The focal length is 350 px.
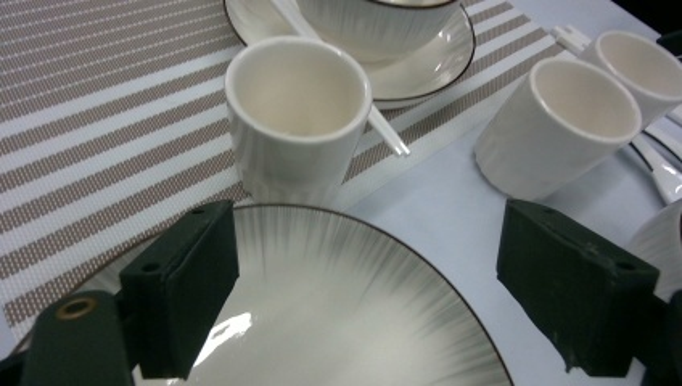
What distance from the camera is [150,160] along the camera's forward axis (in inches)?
7.78

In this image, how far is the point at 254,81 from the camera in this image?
0.546ft

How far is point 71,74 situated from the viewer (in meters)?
0.217

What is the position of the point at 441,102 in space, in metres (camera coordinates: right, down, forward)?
(0.076, -0.069, 0.265)

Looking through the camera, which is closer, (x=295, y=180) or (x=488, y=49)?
(x=295, y=180)

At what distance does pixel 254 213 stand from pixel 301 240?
0.99 inches

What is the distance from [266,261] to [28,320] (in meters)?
0.104

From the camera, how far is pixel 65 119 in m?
0.200

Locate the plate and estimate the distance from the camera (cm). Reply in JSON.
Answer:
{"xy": [338, 320], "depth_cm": 16.4}

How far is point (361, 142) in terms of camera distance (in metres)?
0.231

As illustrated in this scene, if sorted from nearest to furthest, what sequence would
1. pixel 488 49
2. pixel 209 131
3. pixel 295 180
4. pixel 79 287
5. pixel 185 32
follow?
pixel 79 287 → pixel 295 180 → pixel 209 131 → pixel 185 32 → pixel 488 49

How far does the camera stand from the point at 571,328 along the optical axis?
0.237 feet

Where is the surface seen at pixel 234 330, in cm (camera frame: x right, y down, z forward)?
(-4.7, 6.1, 15.3)

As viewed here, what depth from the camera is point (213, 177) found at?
199 millimetres

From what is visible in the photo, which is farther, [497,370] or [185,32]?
[185,32]

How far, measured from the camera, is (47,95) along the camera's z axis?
0.206 m

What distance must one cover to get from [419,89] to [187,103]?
157 mm

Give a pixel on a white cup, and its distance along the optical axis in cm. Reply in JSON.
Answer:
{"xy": [293, 113], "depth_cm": 19.4}

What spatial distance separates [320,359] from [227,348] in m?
0.041
